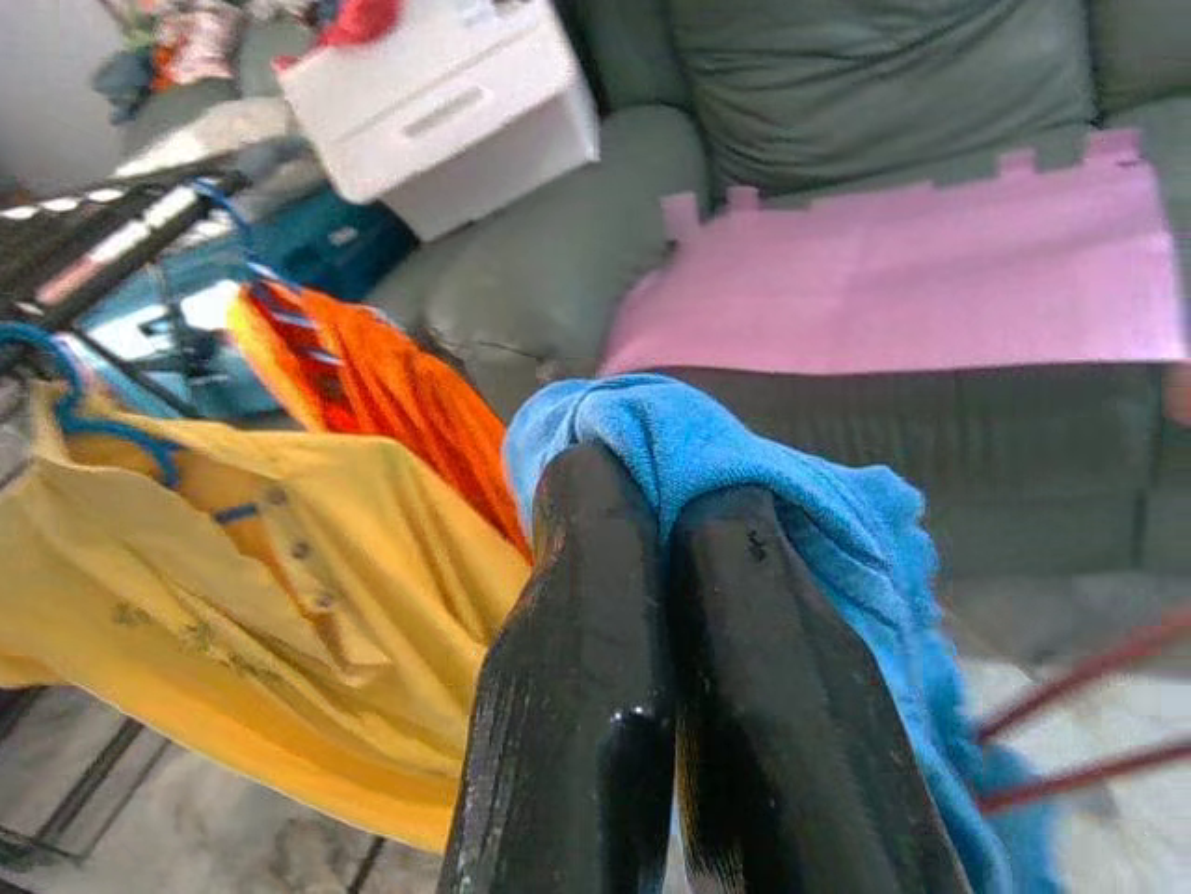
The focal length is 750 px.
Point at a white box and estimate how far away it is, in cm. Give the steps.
Position in the image: (449, 95)
Edges: (326, 167), (570, 45)
Apparent size = √((570 − 326)² + (167 − 45)²) = 273 px
Physical size ≈ 35.2 cm
Distance from the camera = focal length × physical size / apparent size = 750 × 35.2 / 273 = 96.7 cm
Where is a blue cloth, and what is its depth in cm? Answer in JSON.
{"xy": [745, 468], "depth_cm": 8.7}
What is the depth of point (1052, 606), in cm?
88.3
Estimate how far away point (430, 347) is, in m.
0.936
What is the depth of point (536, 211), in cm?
98.0
